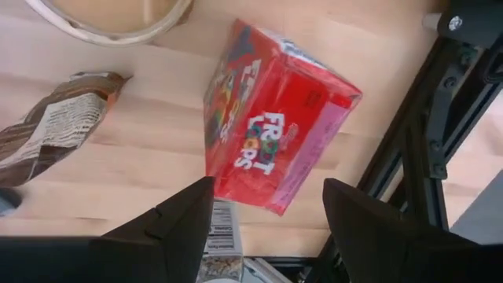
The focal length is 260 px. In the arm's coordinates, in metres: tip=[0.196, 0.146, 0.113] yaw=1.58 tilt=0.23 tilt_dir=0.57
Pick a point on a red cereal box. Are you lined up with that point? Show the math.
Red cereal box: at (270, 129)
Where the gripper would land: (272, 178)
Gap right in the image ≈ -0.002 m
Gap up in the image ≈ 0.023 m
Image right, in the arm's axes = (cos(yaw), sin(yaw)) = (cos(1.58), sin(1.58)) = (-0.009, 1.000)
Image up, in the arm's axes = (-sin(yaw), cos(yaw)) = (-1.000, -0.009)
Move = gap right × image right + gap up × image up = -0.002 × (-0.009, 1.000) + 0.023 × (-1.000, -0.009) = (-0.023, -0.002) m
Target = tip + move = (0.196, 0.146) + (-0.023, -0.002) = (0.173, 0.144) m
Length of the move = √((-0.023)² + (-0.002)²) = 0.023 m
Lined up (within 0.02 m)? 0.023 ≥ 0.02, so no
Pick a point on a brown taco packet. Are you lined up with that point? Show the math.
Brown taco packet: at (54, 129)
Where the gripper would land: (272, 178)
Gap right in the image ≈ -0.110 m
Gap up in the image ≈ 0.008 m
Image right, in the arm's axes = (cos(yaw), sin(yaw)) = (cos(1.58), sin(1.58)) = (-0.009, 1.000)
Image up, in the arm's axes = (-sin(yaw), cos(yaw)) = (-1.000, -0.009)
Move = gap right × image right + gap up × image up = -0.110 × (-0.009, 1.000) + 0.008 × (-1.000, -0.009) = (-0.007, -0.110) m
Target = tip + move = (0.196, 0.146) + (-0.007, -0.110) = (0.189, 0.036) m
Length of the move = √((-0.007)² + (-0.110)²) = 0.110 m
Lined up (within 0.02 m)? 0.110 ≥ 0.02, so no
